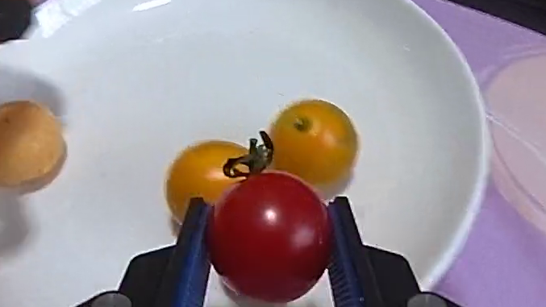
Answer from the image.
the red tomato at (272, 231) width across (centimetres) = 3
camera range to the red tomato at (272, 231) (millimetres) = 102
